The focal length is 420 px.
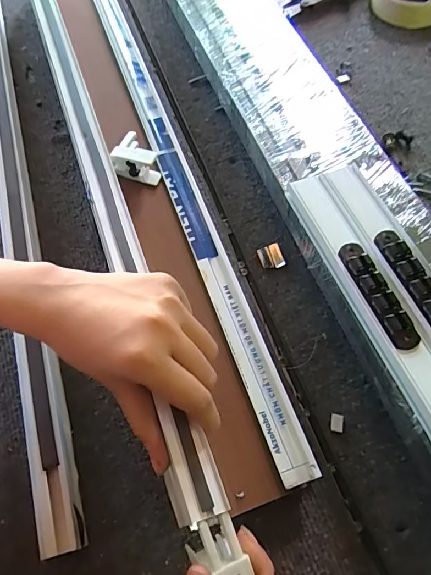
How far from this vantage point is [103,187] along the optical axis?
1.126 ft

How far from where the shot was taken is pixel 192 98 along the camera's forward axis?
1.554 ft

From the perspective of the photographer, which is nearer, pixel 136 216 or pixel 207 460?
pixel 207 460

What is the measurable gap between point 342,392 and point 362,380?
19mm

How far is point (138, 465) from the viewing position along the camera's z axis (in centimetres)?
30.0

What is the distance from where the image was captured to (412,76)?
492 mm

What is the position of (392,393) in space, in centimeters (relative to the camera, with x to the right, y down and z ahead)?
(11.1, 6.8, 27.2)

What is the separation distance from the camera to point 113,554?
0.276 metres

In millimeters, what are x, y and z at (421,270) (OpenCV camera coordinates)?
(134, -10, 289)

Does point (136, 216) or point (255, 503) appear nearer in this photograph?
point (255, 503)

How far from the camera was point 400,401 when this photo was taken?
0.880ft

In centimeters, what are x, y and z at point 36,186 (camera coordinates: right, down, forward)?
(-18.2, -10.2, 42.1)

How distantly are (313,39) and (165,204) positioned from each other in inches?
12.04

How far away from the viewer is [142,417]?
9.37 inches

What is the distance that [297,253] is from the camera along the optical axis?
0.381m

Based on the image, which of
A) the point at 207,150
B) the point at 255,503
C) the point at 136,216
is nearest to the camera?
the point at 255,503

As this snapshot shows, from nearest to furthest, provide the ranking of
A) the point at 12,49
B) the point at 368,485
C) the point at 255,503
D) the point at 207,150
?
the point at 255,503 < the point at 368,485 < the point at 207,150 < the point at 12,49

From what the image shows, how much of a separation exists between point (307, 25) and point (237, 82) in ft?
0.611

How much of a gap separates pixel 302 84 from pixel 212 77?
0.096m

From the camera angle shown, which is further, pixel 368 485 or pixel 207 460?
pixel 368 485

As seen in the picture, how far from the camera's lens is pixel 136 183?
1.287ft

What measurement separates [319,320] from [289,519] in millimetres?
152

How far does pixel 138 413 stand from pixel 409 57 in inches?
19.63
